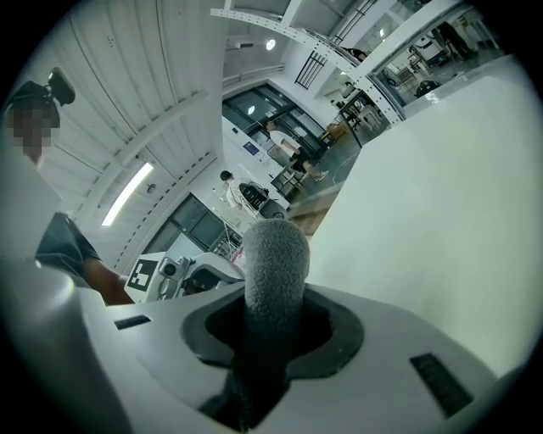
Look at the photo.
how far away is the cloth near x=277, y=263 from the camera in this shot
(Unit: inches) The estimated depth of the cloth near x=277, y=263 from the camera is 2.8 in.
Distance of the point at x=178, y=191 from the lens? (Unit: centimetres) Seen from the camera, the point at x=178, y=191 lies at a depth of 283.3 cm.
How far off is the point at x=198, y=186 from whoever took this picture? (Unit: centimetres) Looking through the camera, the point at x=198, y=186 is about 307.8 cm away.
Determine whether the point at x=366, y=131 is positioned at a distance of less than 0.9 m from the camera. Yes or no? no
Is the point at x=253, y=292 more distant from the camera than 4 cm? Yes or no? yes
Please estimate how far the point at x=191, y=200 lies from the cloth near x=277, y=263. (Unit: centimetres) Measured point to point, the point at x=191, y=200 and the cloth near x=277, y=263 are 401.7 cm apart.
